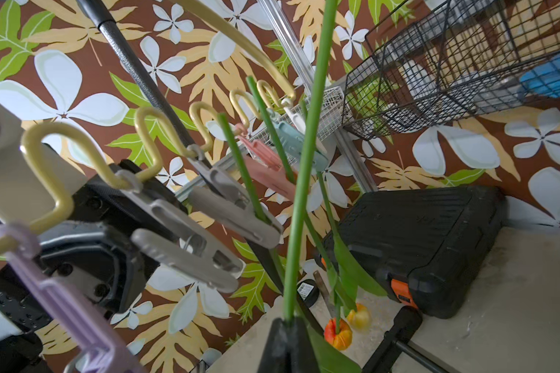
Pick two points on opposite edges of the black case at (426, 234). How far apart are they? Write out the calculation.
Real size ≈ 34.4 cm
Opposite edges: (356, 202), (482, 260)
Apparent size = √((482 - 356)² + (260 - 202)²) = 139 px
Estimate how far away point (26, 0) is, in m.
0.543
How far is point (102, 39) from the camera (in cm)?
59.5
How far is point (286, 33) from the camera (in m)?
0.725
